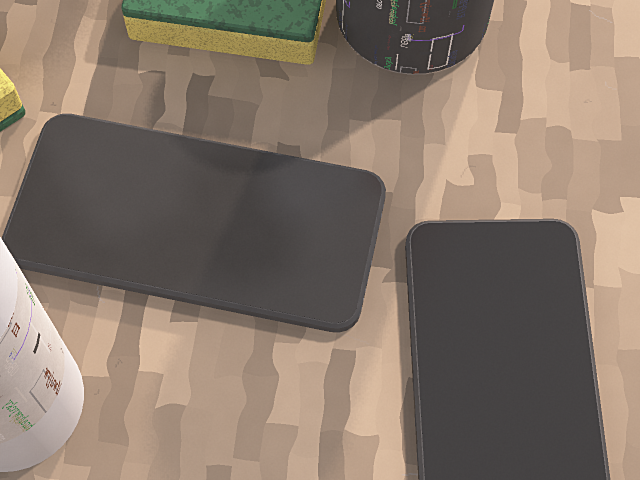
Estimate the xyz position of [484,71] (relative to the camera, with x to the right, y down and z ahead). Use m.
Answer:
(0.078, -0.080, 0.531)

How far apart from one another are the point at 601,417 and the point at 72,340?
0.727 ft

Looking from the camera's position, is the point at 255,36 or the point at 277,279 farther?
the point at 255,36

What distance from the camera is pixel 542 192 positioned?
50.4 centimetres

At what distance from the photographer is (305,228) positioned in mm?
487

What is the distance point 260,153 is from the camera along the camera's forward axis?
1.648 ft

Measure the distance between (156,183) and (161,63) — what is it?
0.069 meters

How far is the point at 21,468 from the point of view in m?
0.449

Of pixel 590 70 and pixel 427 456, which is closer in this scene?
pixel 427 456

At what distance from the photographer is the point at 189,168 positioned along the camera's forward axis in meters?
0.499

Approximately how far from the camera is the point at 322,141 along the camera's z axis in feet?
1.689

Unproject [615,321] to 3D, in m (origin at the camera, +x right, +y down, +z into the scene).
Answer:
(0.126, 0.035, 0.478)

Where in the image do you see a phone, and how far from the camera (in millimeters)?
(198,221), 488 millimeters

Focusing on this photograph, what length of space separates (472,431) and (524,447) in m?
0.021

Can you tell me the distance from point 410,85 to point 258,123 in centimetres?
7.4

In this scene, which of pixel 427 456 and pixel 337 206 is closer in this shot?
pixel 427 456

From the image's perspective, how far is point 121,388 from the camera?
1.525 ft

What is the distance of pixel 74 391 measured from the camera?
44.5 cm
